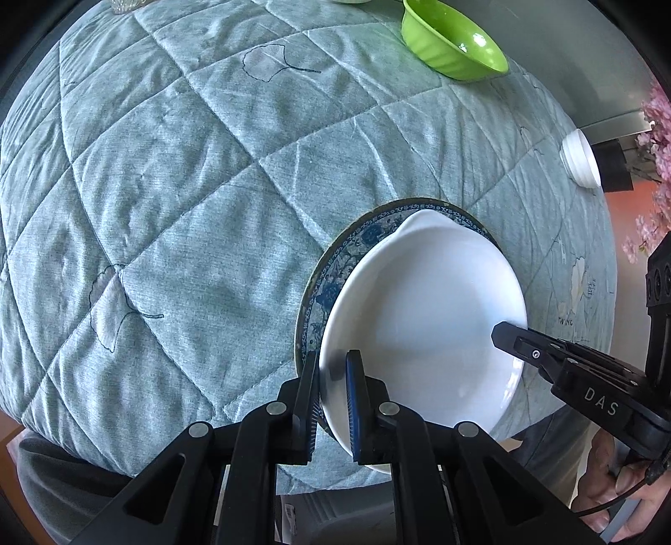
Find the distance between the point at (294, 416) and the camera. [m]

roughly 0.076m

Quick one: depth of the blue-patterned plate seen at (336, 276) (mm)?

roughly 135mm

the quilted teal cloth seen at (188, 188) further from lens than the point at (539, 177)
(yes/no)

no

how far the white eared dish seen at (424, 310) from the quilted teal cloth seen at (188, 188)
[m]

roughly 0.150m

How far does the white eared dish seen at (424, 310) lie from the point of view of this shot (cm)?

roughly 13.7cm

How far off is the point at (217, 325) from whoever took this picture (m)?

roughly 0.130m

